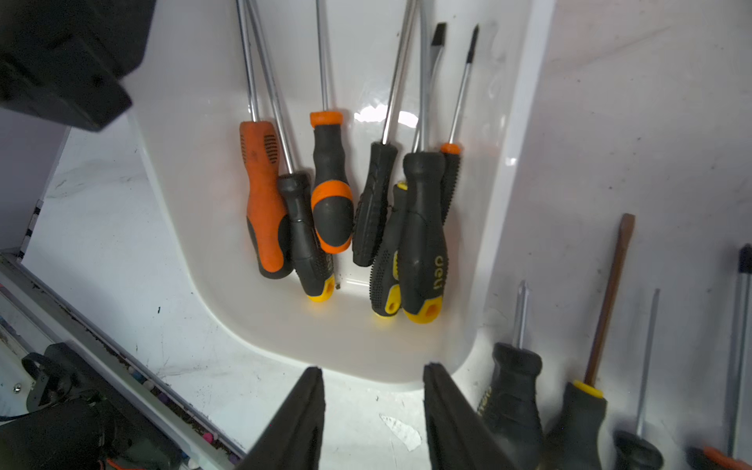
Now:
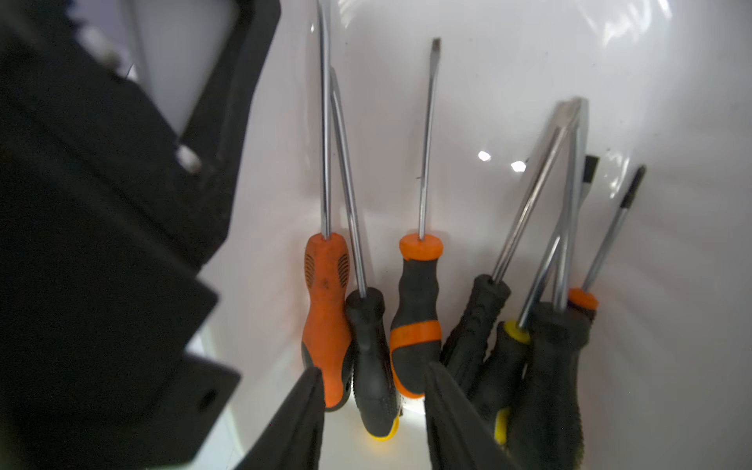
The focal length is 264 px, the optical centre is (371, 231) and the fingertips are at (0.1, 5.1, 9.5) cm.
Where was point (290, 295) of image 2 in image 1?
[232, 177]
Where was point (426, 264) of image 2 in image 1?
[330, 130]
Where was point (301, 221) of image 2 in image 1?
[237, 113]
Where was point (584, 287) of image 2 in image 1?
[452, 138]
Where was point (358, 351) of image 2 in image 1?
[290, 220]
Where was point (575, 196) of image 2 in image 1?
[430, 58]
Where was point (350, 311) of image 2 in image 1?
[280, 182]
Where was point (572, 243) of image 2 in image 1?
[427, 95]
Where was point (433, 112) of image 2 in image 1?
[325, 1]
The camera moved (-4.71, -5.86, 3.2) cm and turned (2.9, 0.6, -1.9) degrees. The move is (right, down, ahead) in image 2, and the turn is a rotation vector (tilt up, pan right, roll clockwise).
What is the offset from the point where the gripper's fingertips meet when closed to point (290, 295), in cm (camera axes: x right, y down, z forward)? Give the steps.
Match in image 1: (232, 177)
Lens distortion: small
Corrected for the turn = (232, 177) rotated by (-2.9, -0.6, 1.9) degrees = (231, 186)
Parallax in y = 186 - 295 = -109 px
Pixels from centre = 186 - 231 = -45 px
Depth = (focal length * move down - pixels from centre * move ahead) / parallax = (264 * (-5.86) - (-45) * 3.2) / (-109) = (-1547.04 - (-144)) / (-109) = -1403.04 / (-109) = 12.9 cm
Right of the camera: about -4.0 cm
Down from the camera: about 2.9 cm
From the fingertips = (right, down, depth) - fingertips = (-4.0, 2.9, 12.9) - (0.1, 5.1, 9.5) = (-4.1, -2.2, 3.4) cm
Between the fingers? no
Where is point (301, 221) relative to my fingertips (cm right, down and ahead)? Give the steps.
Match in image 1: (237, 113)
Lens distortion: small
Corrected for the turn = (237, 113) rotated by (-2.9, -0.6, 1.9) degrees = (240, 124)
Parallax in y = 124 - 221 = -97 px
Pixels from centre = 124 - 231 = -107 px
Depth = (focal length * move down - pixels from centre * move ahead) / parallax = (264 * (-5.86) - (-107) * 3.2) / (-97) = (-1547.04 - (-342.4)) / (-97) = -1204.64 / (-97) = 12.4 cm
Right of the camera = (x - centre x) * depth / focal length = (301 - 371) * 12.4 / 264 = -3.3 cm
Down from the camera = (y - centre y) * depth / focal length = (221 - 231) * 12.4 / 264 = -0.5 cm
From the fingertips = (right, down, depth) - fingertips = (-3.3, -0.5, 12.4) - (0.1, 5.1, 9.5) = (-3.4, -5.6, 2.9) cm
Between the fingers? no
